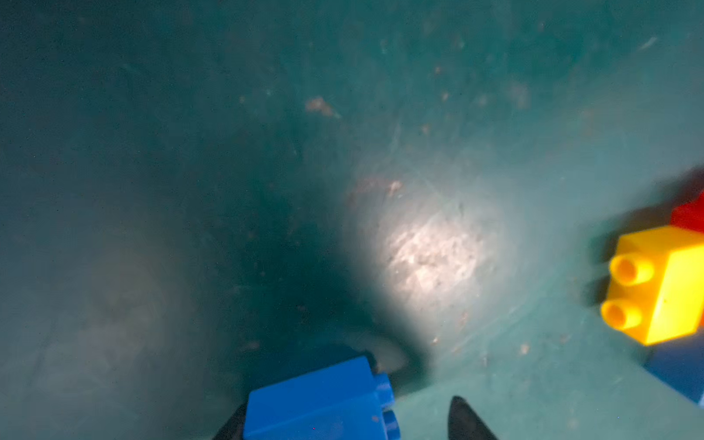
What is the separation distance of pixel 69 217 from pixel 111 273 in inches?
0.60

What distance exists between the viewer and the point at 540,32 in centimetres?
7.6

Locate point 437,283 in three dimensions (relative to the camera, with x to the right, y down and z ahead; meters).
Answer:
(0.027, 0.019, 0.092)

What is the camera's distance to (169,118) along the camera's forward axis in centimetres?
6.7

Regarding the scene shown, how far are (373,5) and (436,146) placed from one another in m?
0.034

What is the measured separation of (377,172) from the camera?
7.9 cm

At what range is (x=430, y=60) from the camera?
0.239 ft

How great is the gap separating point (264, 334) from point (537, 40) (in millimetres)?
105

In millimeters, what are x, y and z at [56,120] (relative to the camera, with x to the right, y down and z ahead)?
(-63, -20, 63)

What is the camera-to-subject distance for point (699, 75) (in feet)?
0.285

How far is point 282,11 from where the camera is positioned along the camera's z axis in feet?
0.213

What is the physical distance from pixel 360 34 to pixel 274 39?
0.064 ft

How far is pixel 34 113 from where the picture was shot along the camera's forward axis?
62 millimetres

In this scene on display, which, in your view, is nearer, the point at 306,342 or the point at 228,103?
the point at 228,103

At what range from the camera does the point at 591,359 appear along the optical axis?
115 millimetres

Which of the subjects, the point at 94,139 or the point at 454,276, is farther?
the point at 454,276

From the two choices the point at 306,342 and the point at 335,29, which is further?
the point at 306,342
